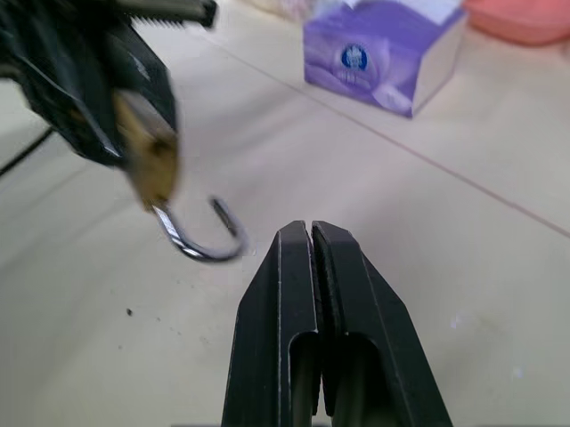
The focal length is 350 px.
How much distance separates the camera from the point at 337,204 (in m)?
0.245

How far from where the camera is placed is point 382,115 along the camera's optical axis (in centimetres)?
30.7

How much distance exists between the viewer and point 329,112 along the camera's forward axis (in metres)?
0.321

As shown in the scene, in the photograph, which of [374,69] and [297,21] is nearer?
[374,69]

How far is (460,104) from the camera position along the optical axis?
11.89 inches

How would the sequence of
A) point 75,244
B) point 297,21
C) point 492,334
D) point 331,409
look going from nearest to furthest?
point 331,409, point 492,334, point 75,244, point 297,21

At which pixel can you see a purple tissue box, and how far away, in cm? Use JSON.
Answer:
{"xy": [383, 54], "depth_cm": 28.1}

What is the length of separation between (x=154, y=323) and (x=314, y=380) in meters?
0.168

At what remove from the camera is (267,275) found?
72mm

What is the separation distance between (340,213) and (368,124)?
0.343 ft

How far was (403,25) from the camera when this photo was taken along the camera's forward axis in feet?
0.929

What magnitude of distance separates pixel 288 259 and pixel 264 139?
0.243 meters

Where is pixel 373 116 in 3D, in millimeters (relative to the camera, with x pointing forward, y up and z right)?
(308, 85, 81)

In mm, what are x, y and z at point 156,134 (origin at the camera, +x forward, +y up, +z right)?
(92, 21, -33)

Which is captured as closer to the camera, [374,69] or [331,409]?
[331,409]

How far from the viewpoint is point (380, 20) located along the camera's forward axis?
0.945ft

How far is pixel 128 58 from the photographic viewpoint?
11.3cm

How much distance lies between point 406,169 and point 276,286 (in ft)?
0.720
